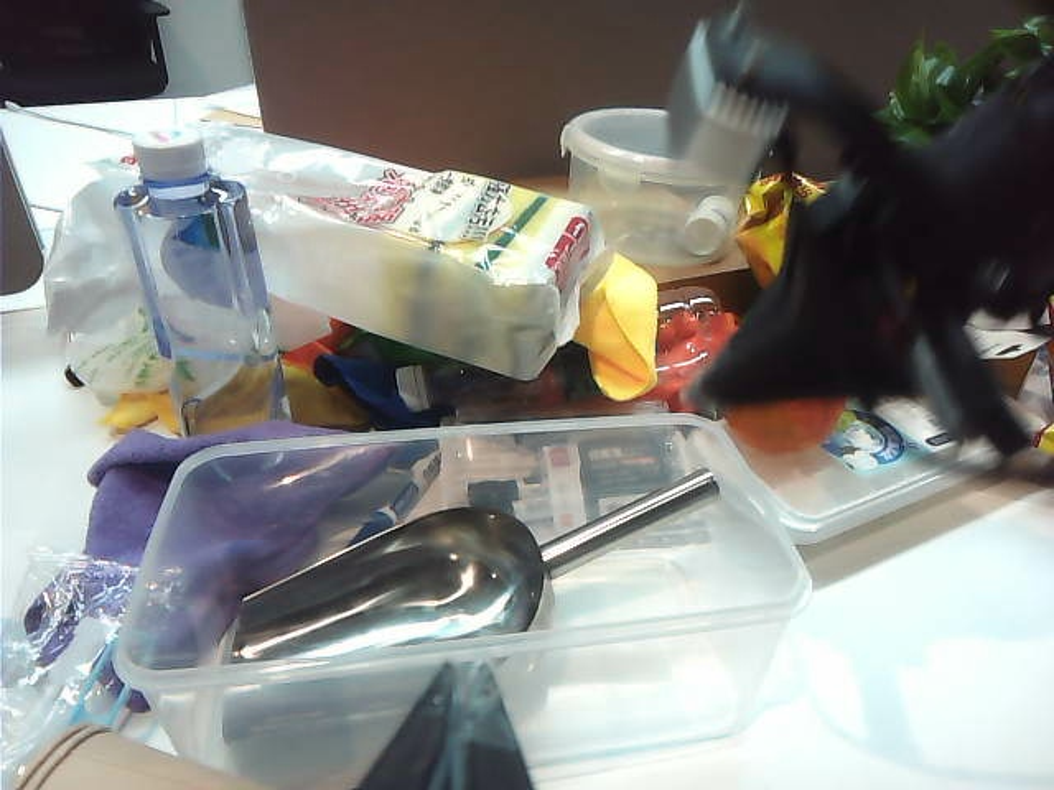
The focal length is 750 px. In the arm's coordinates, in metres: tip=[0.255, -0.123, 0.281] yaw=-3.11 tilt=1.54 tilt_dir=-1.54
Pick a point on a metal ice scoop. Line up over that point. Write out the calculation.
Metal ice scoop: pixel (414, 576)
Where the gripper would land: below the image
Error right in the image ~ -0.053 m
Error up in the image ~ 0.229 m
Image right, in the arm's axes = (cos(yaw), sin(yaw)) = (cos(-3.11), sin(-3.11)) = (-1.000, -0.032)
Image up, in the arm's axes = (-sin(yaw), cos(yaw)) = (0.032, -1.000)
Move = error right * image right + error up * image up = -0.053 * (-1.000, -0.032) + 0.229 * (0.032, -1.000) = (0.060, -0.227) m
Target = tip + move = (0.255, -0.123) + (0.060, -0.227) = (0.315, -0.350) m
Distance to move = sqrt(0.060**2 + (-0.227)**2) = 0.235 m
Already lined up (within 0.02 m)? 0.235 >= 0.02, so no
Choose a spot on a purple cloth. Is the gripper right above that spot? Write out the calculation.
Purple cloth: pixel (129, 507)
Where the gripper would land: below the image
Error right in the image ~ -0.209 m
Error up in the image ~ 0.255 m
Image right, in the arm's axes = (cos(yaw), sin(yaw)) = (cos(-3.11), sin(-3.11)) = (-1.000, -0.032)
Image up, in the arm's axes = (-sin(yaw), cos(yaw)) = (0.032, -1.000)
Move = error right * image right + error up * image up = -0.209 * (-1.000, -0.032) + 0.255 * (0.032, -1.000) = (0.217, -0.248) m
Target = tip + move = (0.255, -0.123) + (0.217, -0.248) = (0.472, -0.371) m
Distance to move = sqrt(0.217**2 + (-0.248)**2) = 0.330 m
Lined up (within 0.02 m)? 0.330 >= 0.02, so no
